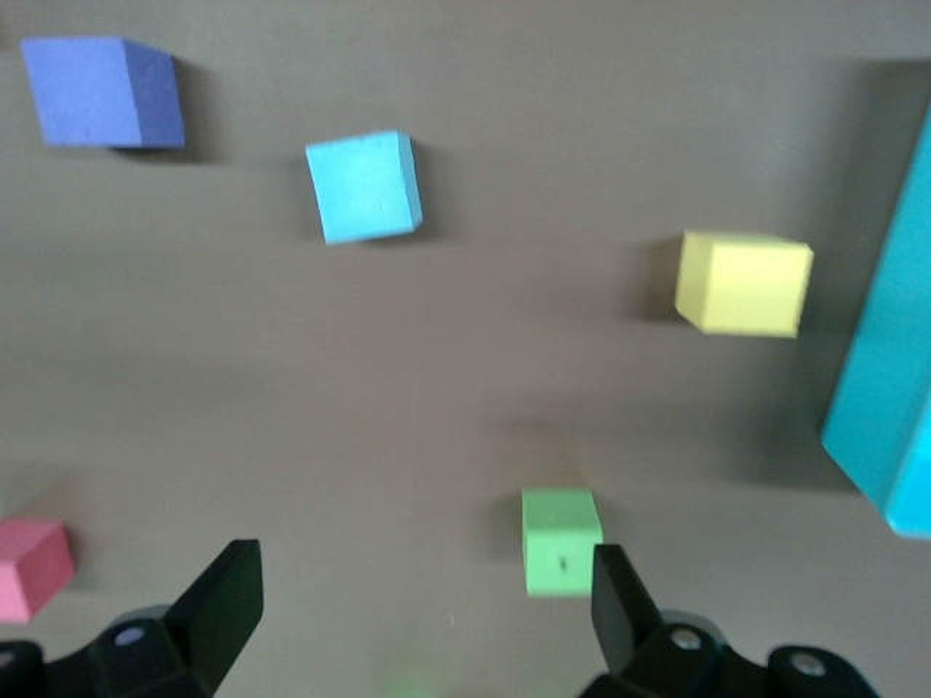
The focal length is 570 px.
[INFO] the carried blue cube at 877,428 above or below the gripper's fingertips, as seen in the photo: above
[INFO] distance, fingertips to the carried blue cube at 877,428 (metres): 0.39
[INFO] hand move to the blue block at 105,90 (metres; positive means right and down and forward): -0.21, -0.20, +0.20
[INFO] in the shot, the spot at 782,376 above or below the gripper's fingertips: above
